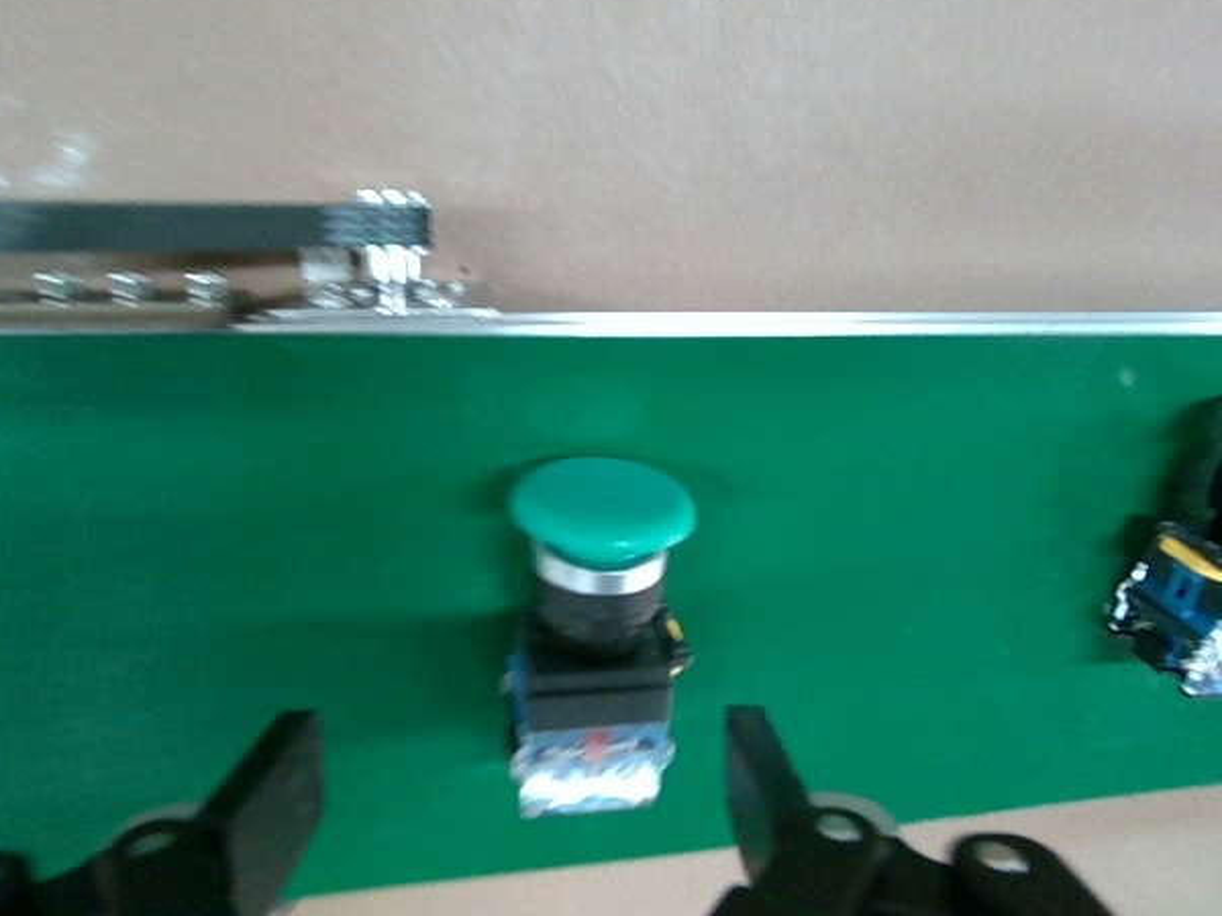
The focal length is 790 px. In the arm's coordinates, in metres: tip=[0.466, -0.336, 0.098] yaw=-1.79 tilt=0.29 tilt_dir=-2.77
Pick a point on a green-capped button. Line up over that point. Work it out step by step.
Green-capped button: pixel (602, 513)
Going straight down, the gripper lands at: (520, 698)
Offset right in the picture ~ 0.020 m
Offset up in the picture ~ 0.040 m
Picture right, in the arm's axes = (cos(yaw), sin(yaw)) = (cos(-1.79), sin(-1.79)) = (-0.217, -0.976)
Picture up, in the arm's axes = (-sin(yaw), cos(yaw)) = (0.976, -0.217)
Move = offset right * picture right + offset up * picture up = 0.020 * (-0.217, -0.976) + 0.040 * (0.976, -0.217) = (0.035, -0.028) m
Target = tip + move = (0.466, -0.336) + (0.035, -0.028) = (0.501, -0.364) m
Distance to move = sqrt(0.035**2 + (-0.028)**2) = 0.045 m
Lined up before moving (within 0.02 m)? 0.045 >= 0.02, so no
